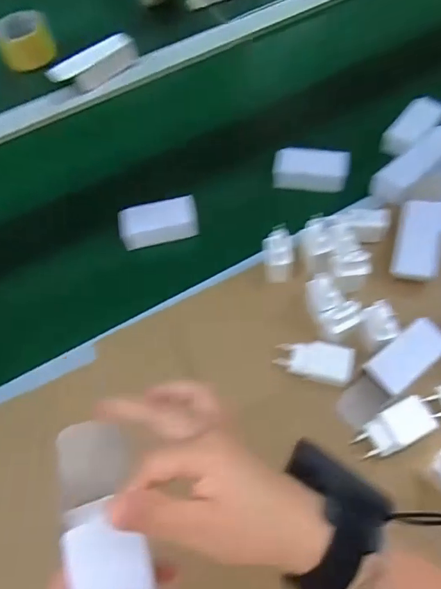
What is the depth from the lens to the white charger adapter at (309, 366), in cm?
50.1
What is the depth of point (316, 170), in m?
0.630
